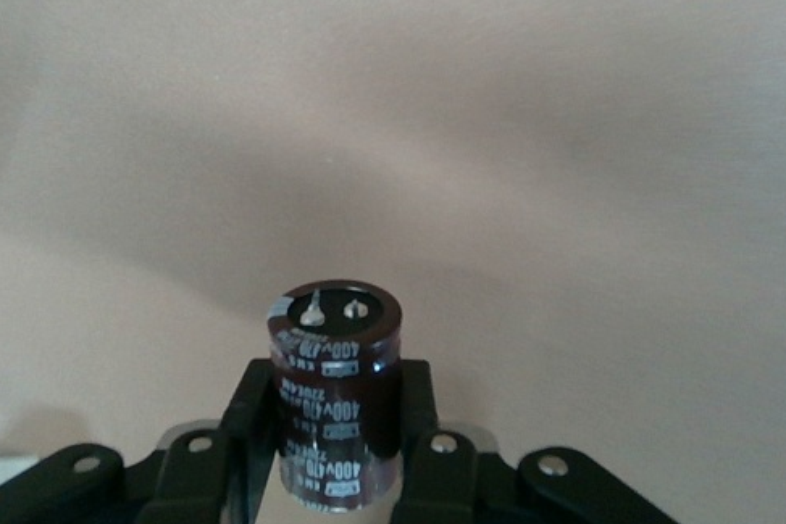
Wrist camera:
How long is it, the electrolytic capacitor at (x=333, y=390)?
I'd put the electrolytic capacitor at (x=333, y=390) at 50mm.
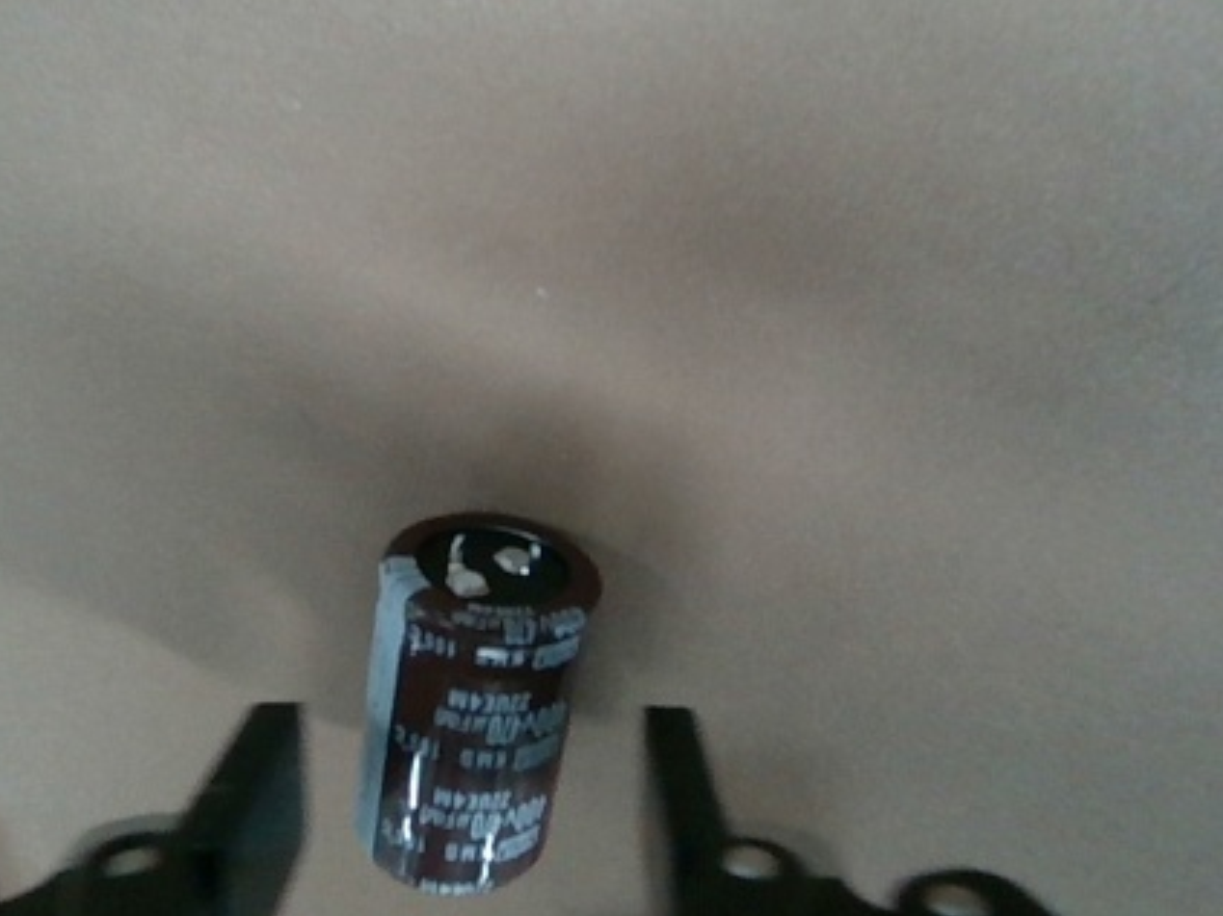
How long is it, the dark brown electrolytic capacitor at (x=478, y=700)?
I'd put the dark brown electrolytic capacitor at (x=478, y=700) at 53mm.
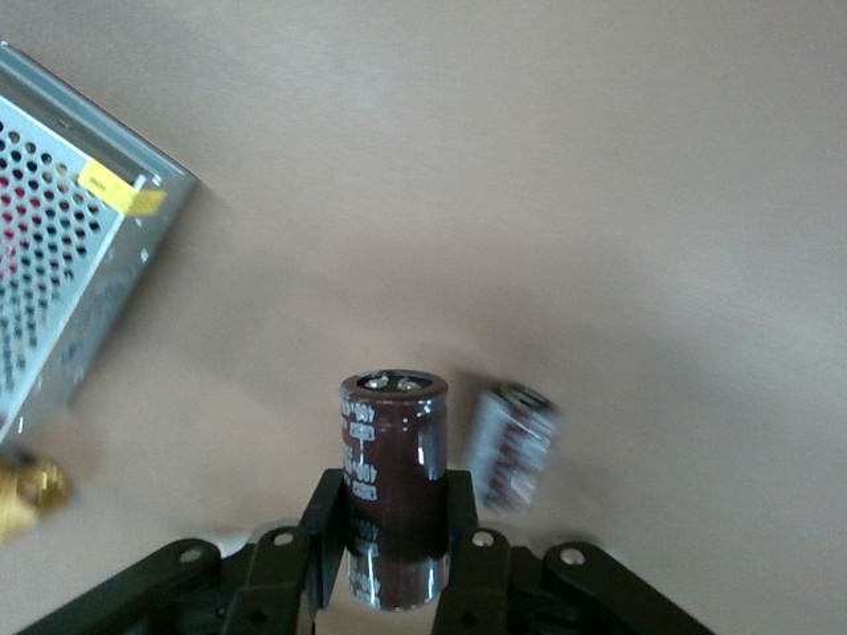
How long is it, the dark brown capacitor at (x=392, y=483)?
I'd put the dark brown capacitor at (x=392, y=483) at 66mm.
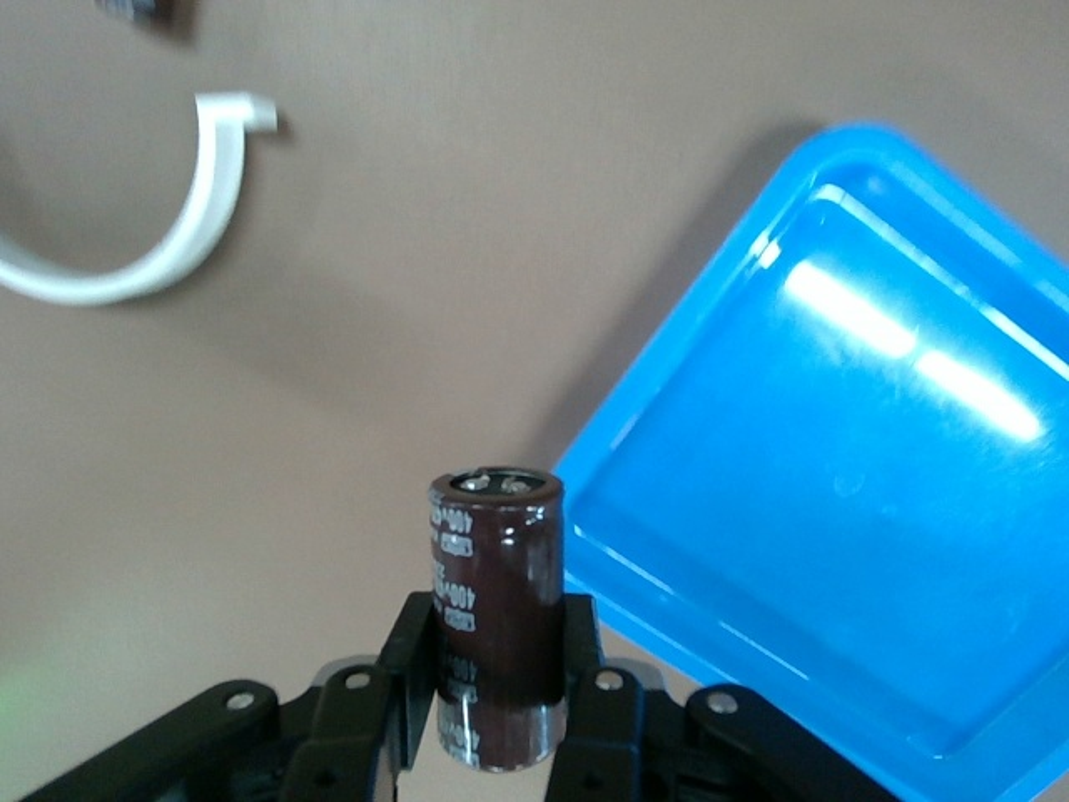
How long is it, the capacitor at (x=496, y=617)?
I'd put the capacitor at (x=496, y=617) at 66mm.
